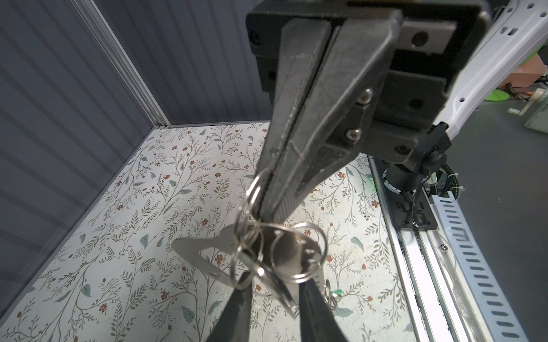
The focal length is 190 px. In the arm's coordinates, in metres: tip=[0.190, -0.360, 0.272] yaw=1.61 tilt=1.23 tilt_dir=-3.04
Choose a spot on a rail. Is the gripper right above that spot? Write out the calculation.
Rail: pixel (430, 267)
Spot straight below the gripper: (304, 337)
Gap right in the image ~ 0.212 m
Gap up in the image ~ 0.079 m
Image right, in the arm's axes = (cos(yaw), sin(yaw)) = (cos(1.61), sin(1.61)) = (-0.039, 0.999)
Image up, in the arm's axes = (-sin(yaw), cos(yaw)) = (-0.999, -0.039)
Move = gap right * image right + gap up * image up = 0.212 * (-0.039, 0.999) + 0.079 * (-0.999, -0.039) = (-0.087, 0.209) m
New position = tip + move = (0.190, -0.360) + (-0.087, 0.209) = (0.103, -0.151) m
Distance to move = sqrt((-0.087)**2 + 0.209**2) = 0.226 m
Lined up (within 0.02 m)? 0.226 >= 0.02, so no
